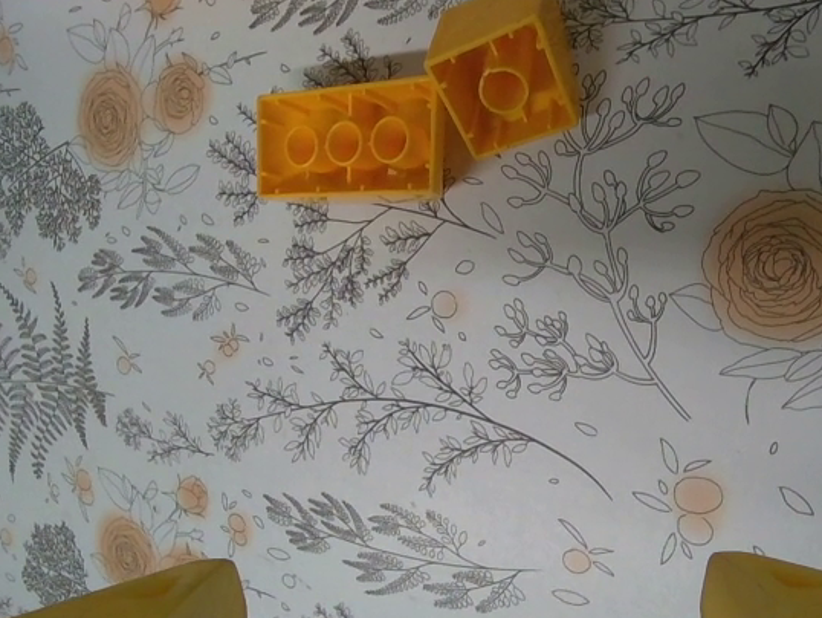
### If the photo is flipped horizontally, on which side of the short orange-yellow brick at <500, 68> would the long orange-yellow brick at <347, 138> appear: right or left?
right

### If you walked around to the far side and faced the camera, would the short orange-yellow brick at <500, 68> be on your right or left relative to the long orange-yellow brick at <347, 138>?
left

